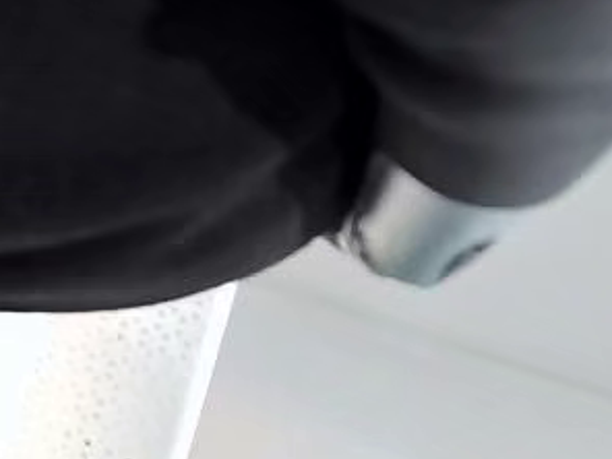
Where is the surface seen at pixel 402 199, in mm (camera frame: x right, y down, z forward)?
(12, -4, 81)

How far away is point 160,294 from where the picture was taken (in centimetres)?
8.9

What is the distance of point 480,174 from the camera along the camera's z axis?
0.072 metres

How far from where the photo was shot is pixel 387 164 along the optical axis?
79 mm

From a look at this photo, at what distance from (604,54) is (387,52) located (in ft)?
0.062

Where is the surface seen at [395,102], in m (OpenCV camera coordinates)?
(0.010, -0.014, 0.071)

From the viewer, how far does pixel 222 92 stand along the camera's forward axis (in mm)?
70

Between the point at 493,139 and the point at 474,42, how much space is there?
0.012 metres

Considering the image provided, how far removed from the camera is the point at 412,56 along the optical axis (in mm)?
64

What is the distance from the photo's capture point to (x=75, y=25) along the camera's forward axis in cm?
6.7

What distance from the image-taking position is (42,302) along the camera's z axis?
8.6 centimetres

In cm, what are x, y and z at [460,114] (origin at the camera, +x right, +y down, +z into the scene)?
(1.5, -1.2, 6.6)

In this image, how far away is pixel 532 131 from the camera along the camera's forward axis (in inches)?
2.60

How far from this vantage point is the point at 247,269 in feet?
0.300
